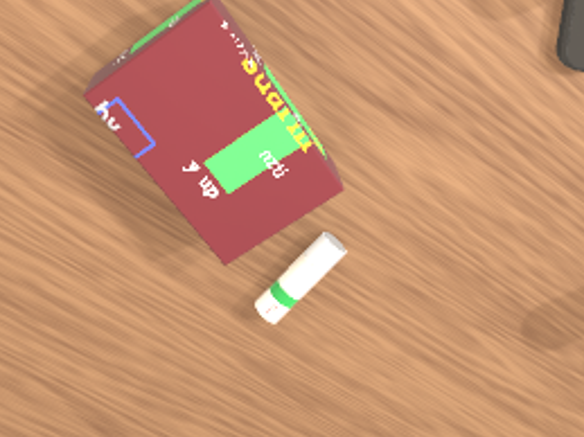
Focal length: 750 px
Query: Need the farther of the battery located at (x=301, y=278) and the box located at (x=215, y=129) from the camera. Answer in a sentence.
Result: The battery lies farther out.
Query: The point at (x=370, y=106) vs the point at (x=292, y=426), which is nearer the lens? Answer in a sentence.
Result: It's the point at (x=370, y=106).
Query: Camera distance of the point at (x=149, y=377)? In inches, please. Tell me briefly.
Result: Looks like 15.1 inches.
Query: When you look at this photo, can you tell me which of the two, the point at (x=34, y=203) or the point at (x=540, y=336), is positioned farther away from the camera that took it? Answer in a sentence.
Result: The farther one is the point at (x=540, y=336).
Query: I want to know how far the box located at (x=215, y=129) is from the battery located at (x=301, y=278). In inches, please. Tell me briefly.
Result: Around 3.6 inches.
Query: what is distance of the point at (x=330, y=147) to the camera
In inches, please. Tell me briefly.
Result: Looks like 13.3 inches.
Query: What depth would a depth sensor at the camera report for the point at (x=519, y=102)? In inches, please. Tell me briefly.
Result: About 13.3 inches.
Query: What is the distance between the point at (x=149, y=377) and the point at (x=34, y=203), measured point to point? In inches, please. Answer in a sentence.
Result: They're about 4.4 inches apart.
